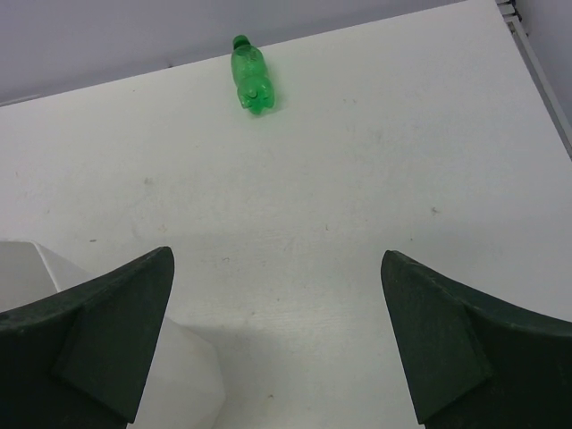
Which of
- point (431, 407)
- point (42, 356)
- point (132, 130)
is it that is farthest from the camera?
point (132, 130)

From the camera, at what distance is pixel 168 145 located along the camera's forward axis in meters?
0.61

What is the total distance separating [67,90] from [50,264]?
2.260 ft

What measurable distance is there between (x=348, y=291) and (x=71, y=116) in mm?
640

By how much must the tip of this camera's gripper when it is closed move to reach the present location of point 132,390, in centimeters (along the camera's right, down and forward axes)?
(-4.5, 3.7, -3.9)

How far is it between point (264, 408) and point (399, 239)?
0.27m

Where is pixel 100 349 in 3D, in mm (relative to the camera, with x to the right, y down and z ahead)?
(-48, 36, 91)

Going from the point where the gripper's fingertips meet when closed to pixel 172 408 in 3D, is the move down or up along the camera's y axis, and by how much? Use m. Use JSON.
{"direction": "down", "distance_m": 0.139}

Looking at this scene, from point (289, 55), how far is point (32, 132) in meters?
0.54

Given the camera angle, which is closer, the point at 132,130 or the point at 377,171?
the point at 377,171

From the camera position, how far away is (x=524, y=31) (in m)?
0.57

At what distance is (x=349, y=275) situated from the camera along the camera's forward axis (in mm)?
454

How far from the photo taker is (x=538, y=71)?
20.56 inches

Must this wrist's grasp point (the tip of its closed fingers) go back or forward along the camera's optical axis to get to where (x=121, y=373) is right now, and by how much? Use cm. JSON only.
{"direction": "back", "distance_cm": 4.7}

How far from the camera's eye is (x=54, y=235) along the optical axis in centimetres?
58.7

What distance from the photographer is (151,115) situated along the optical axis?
0.65 m

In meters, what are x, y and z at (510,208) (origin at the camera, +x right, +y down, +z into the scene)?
(0.289, -0.006, 0.444)

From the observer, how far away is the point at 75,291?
95 millimetres

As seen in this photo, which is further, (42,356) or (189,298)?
(189,298)

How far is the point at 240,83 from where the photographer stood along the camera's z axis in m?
0.56

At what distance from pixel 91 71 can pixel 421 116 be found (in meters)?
0.65

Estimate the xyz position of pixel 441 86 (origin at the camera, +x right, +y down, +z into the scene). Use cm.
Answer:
(24.4, -19.6, 53.9)

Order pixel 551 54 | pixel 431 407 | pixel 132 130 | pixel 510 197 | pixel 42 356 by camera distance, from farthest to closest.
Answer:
pixel 132 130 → pixel 551 54 → pixel 510 197 → pixel 431 407 → pixel 42 356

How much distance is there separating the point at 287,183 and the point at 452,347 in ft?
1.48

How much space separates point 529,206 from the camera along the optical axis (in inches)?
17.34

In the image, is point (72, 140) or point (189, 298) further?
point (72, 140)

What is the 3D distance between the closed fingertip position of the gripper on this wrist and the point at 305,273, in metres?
0.33
